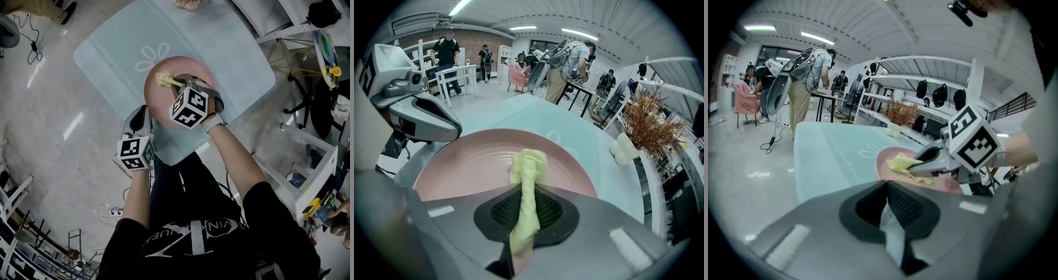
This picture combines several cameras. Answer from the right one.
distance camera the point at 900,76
Around 119.6 centimeters
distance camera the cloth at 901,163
Around 20.2 centimeters
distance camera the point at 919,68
Around 127.5 centimeters
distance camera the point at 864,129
Around 43.1 centimeters
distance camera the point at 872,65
Around 149.5 centimeters
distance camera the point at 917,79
Around 103.6 centimeters
